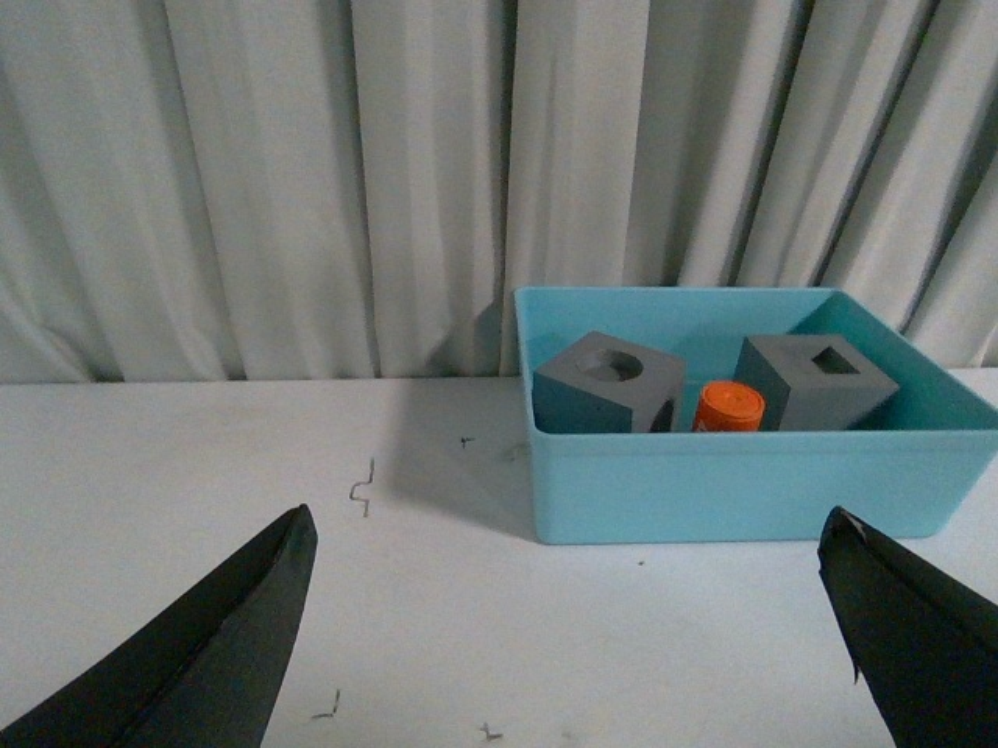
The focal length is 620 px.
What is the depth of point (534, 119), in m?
0.493
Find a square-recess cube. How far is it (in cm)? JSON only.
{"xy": [608, 385], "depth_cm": 46.6}
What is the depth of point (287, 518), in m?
0.093
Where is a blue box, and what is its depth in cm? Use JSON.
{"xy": [902, 471], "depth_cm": 40.9}
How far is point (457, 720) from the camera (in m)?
0.336
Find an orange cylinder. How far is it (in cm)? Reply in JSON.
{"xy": [729, 405], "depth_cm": 45.0}
